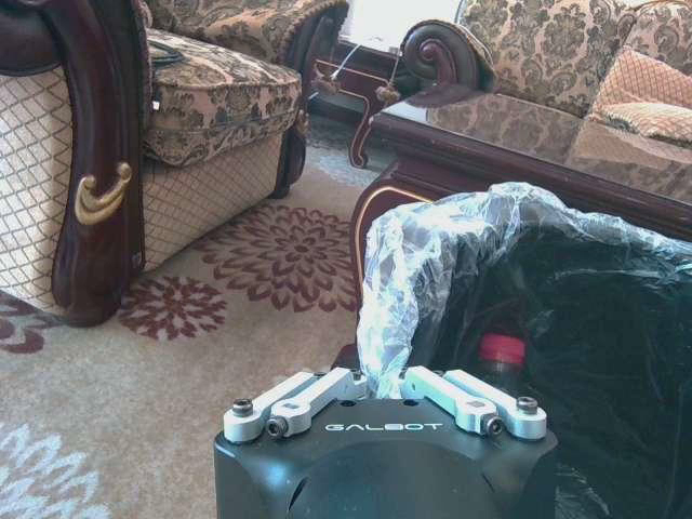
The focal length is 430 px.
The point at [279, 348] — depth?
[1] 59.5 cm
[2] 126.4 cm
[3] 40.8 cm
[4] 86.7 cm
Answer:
[4]
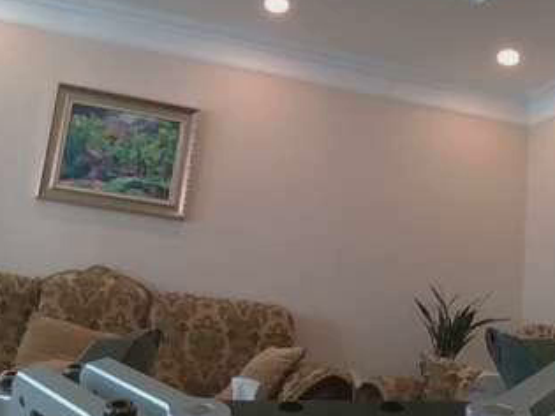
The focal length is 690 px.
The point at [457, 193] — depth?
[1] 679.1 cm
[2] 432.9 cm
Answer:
[2]
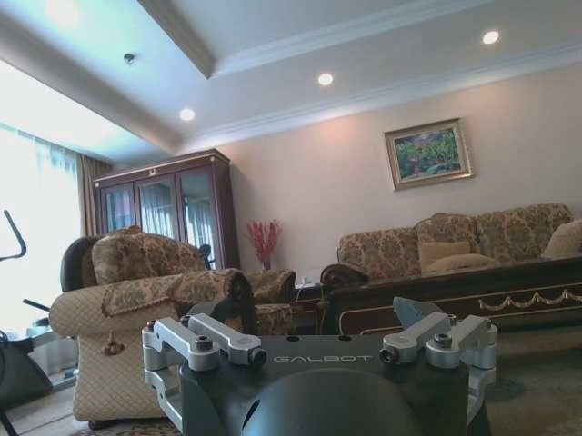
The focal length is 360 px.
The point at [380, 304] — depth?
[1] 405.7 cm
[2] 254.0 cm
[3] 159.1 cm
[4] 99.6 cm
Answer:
[3]
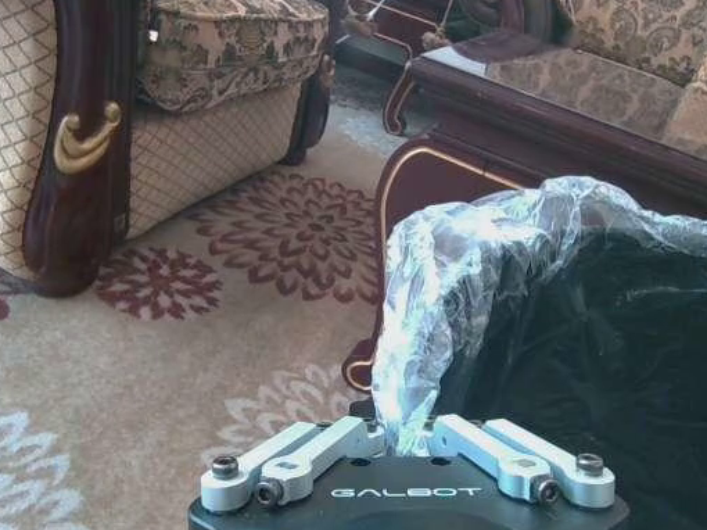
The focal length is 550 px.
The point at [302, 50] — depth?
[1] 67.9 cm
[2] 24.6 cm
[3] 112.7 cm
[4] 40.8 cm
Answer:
[3]
